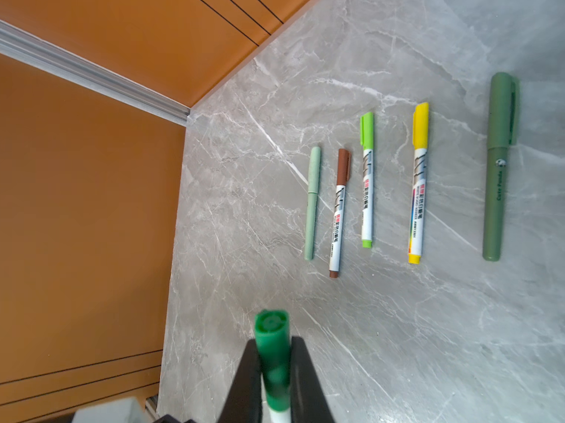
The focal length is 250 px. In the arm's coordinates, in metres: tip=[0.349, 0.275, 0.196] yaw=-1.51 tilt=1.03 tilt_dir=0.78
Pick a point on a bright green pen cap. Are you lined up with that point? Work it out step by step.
Bright green pen cap: at (271, 327)
Spot straight below the gripper: (433, 310)
Offset right in the picture ≈ 0.007 m (measured in the arm's xy plane; from this camera angle, the point appears left of the landing spot)
Offset up in the picture ≈ 0.011 m (measured in the arm's xy plane; from this camera angle, the point appears below the landing spot)
Picture right, in the arm's axes = (cos(yaw), sin(yaw)) = (cos(-1.51), sin(-1.51)) = (0.061, -0.998)
Picture up, in the arm's axes = (-sin(yaw), cos(yaw)) = (0.998, 0.061)
Move = offset right · picture right + offset up · picture up = 0.007 · (0.061, -0.998) + 0.011 · (0.998, 0.061) = (0.011, -0.006) m
Goal = tip + move = (0.349, 0.275) + (0.011, -0.006) = (0.360, 0.269) m
Distance to move = √(0.011² + (-0.006)²) = 0.013 m
Lined up (within 0.02 m)? 0.013 < 0.02, so yes
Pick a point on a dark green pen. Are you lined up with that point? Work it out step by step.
Dark green pen: at (505, 85)
Spot straight below the gripper: (433, 310)
Offset right in the picture ≈ 0.073 m
Offset up in the picture ≈ 0.163 m
Picture right, in the arm's axes = (cos(yaw), sin(yaw)) = (cos(-1.51), sin(-1.51)) = (0.061, -0.998)
Picture up, in the arm's axes = (-sin(yaw), cos(yaw)) = (0.998, 0.061)
Move = offset right · picture right + offset up · picture up = 0.073 · (0.061, -0.998) + 0.163 · (0.998, 0.061) = (0.167, -0.063) m
Goal = tip + move = (0.349, 0.275) + (0.167, -0.063) = (0.516, 0.212) m
Distance to move = √(0.167² + (-0.063)²) = 0.178 m
Lined up (within 0.02 m)? 0.178 ≥ 0.02, so no
